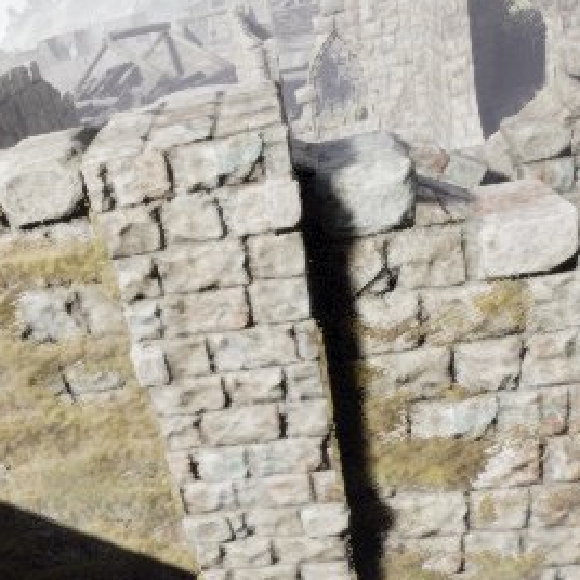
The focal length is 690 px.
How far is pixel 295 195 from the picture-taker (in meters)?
4.44

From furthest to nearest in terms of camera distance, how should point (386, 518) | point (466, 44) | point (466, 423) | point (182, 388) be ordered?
point (466, 44), point (386, 518), point (466, 423), point (182, 388)

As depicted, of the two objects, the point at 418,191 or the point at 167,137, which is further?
the point at 418,191

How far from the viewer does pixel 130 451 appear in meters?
5.62

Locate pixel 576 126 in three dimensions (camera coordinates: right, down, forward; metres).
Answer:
(3.50, -2.01, 9.96)

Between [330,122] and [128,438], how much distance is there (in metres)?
30.0

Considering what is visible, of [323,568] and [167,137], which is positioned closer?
[167,137]

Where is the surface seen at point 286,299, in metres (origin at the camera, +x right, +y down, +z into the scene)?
(-0.05, 0.08, 4.78)

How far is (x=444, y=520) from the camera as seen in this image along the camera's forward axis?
6.13 metres

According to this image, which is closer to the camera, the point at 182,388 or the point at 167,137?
the point at 167,137

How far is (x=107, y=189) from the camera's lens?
172 inches

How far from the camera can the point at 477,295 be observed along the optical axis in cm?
520

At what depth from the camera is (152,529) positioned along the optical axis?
19.7 feet

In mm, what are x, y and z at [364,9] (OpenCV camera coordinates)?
(1976, -8340, 22645)

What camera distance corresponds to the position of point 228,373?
5007 millimetres

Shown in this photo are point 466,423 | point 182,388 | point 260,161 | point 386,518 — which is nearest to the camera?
point 260,161

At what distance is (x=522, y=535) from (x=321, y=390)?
2477 mm

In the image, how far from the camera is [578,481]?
600 cm

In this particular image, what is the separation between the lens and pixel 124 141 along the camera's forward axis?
14.8 feet

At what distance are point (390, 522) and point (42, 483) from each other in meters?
3.07

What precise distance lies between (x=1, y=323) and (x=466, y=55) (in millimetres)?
17982

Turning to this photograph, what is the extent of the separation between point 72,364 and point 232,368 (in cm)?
132

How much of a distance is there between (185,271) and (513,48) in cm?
2326
